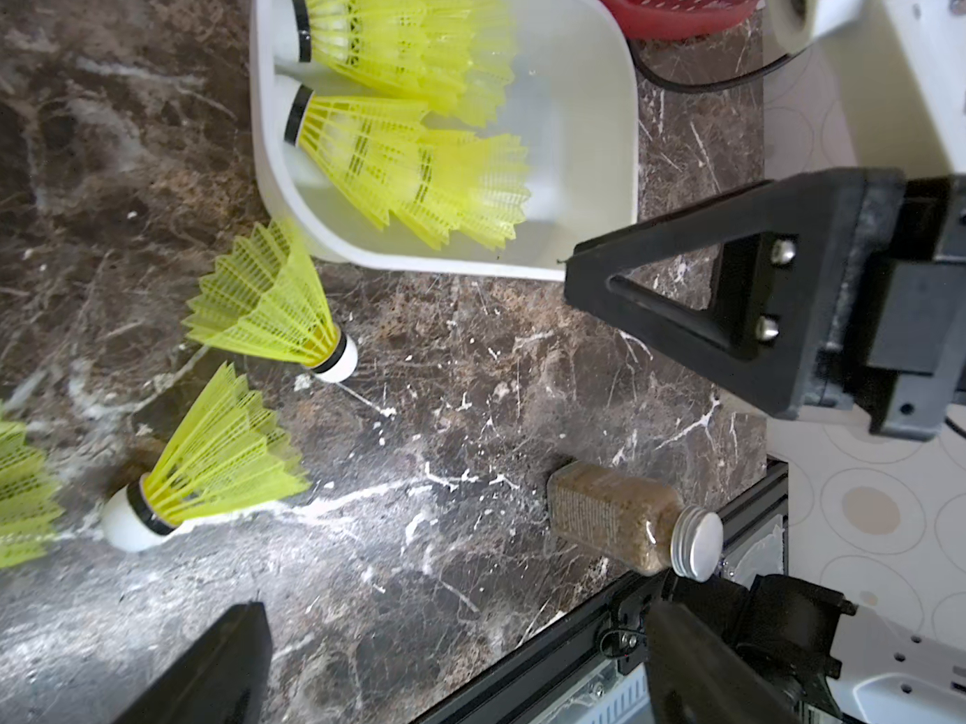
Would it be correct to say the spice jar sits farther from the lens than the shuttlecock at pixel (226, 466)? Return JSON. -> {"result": "yes"}
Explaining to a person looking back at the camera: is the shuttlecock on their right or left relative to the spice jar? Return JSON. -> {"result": "right"}
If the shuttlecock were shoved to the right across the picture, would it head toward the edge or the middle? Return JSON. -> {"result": "the middle"}
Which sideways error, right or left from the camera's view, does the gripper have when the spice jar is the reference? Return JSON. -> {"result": "left"}
